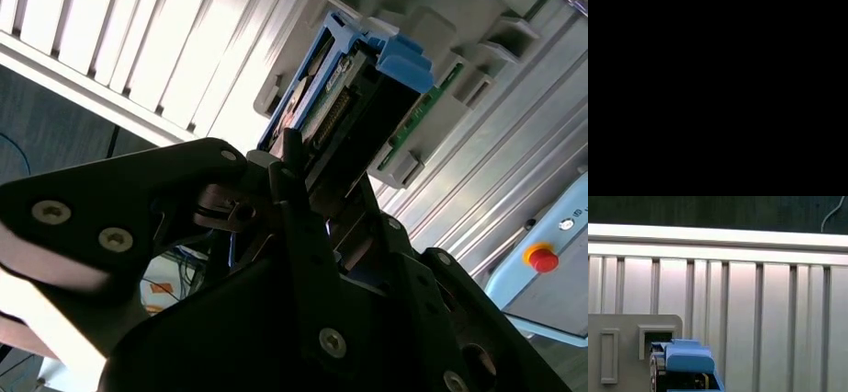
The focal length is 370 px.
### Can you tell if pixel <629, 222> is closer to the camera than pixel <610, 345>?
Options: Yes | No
No

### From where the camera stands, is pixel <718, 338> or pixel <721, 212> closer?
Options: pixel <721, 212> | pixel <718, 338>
pixel <718, 338>

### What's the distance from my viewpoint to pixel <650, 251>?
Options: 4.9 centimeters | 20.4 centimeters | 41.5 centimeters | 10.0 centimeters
41.5 centimeters

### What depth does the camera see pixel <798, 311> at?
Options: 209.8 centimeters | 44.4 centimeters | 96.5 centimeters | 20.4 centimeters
44.4 centimeters

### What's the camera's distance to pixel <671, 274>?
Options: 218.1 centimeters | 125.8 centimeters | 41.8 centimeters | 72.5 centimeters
41.8 centimeters

